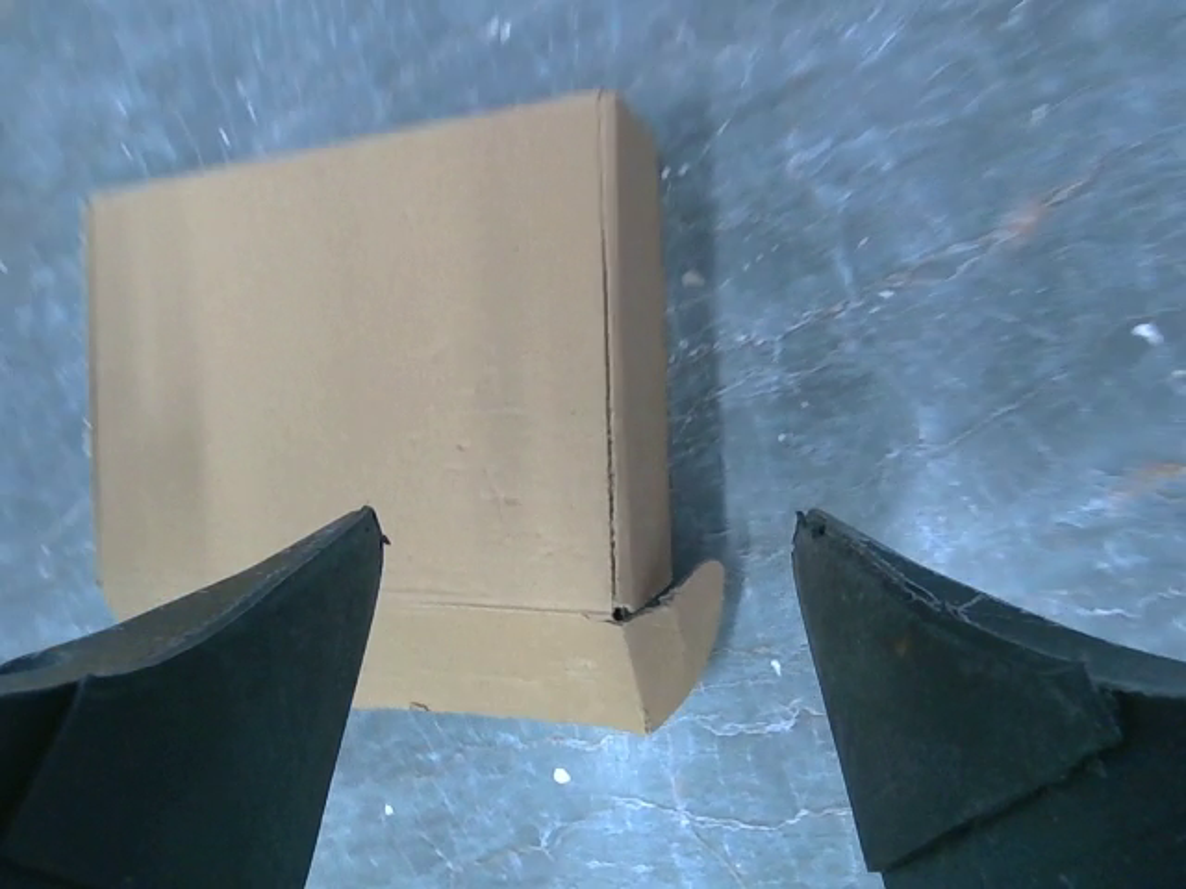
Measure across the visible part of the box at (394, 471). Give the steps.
Actual size ≈ 22.6 cm
Endpoints: (342, 144), (433, 709)
Apparent size = √((433 − 342)² + (709 − 144)²) = 572 px
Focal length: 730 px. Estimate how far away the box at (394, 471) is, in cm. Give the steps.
Depth = focal length × actual size ÷ apparent size = 730 × 22.6 ÷ 572 = 28.8 cm
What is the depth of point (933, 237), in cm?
26.8
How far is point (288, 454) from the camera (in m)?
0.293
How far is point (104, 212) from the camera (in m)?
0.327
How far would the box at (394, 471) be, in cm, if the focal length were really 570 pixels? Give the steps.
Depth = focal length × actual size ÷ apparent size = 570 × 22.6 ÷ 572 = 22.5 cm
